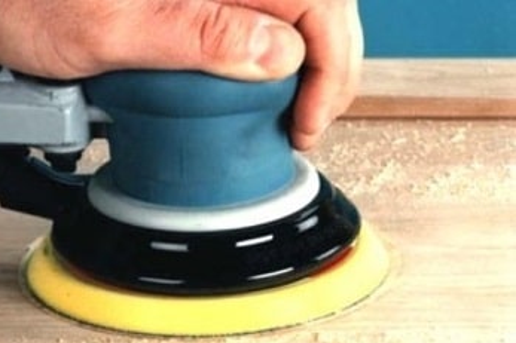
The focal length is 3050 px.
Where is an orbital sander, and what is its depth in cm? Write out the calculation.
Location: (202, 217)
Edge pixels: (63, 214), (375, 235)
Size in the image = sqrt((375 - 63)^2 + (235 - 214)^2) = 313 px
True size: about 12.8 cm
Depth = focal length * true size / size in the image = 3050 * 12.8 / 313 = 124.7 cm
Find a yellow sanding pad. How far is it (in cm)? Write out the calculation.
Location: (207, 309)
Edge pixels: (40, 300), (385, 276)
Size in the image = sqrt((385 - 40)^2 + (300 - 276)^2) = 346 px
True size: about 14.2 cm
Depth = focal length * true size / size in the image = 3050 * 14.2 / 346 = 125.2 cm
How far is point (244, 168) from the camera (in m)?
1.242
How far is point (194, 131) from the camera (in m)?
1.219
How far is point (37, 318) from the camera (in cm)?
126.2
